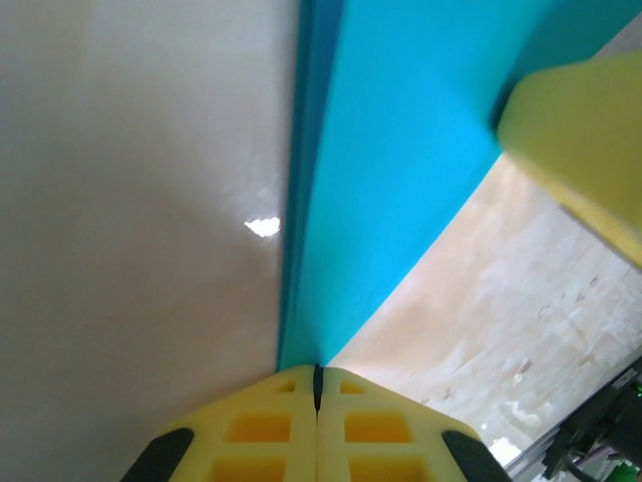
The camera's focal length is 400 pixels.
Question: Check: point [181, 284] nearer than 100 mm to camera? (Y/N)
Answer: Y

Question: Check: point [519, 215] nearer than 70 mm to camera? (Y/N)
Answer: N

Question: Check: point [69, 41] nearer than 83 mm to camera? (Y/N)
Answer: Y

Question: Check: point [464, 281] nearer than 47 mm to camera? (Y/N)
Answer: N

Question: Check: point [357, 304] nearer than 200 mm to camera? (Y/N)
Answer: Y

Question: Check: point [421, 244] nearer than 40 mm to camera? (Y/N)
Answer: N

